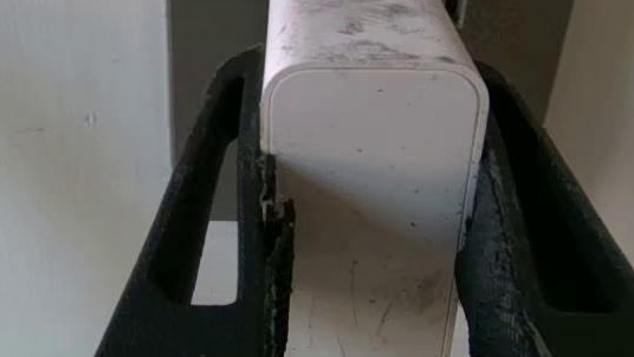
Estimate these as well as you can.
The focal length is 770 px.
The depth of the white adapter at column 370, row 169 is 10.5 centimeters.
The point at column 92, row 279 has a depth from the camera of 21.5 centimeters.
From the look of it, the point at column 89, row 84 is 18.5 centimeters from the camera.
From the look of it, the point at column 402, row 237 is 11.0 centimeters from the camera.
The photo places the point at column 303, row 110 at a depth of 10.0 centimeters.
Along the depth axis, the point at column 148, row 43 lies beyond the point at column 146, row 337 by 10.2 centimeters.
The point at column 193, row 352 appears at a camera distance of 7.6 centimeters.
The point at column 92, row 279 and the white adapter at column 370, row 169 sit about 13.4 centimeters from each other.
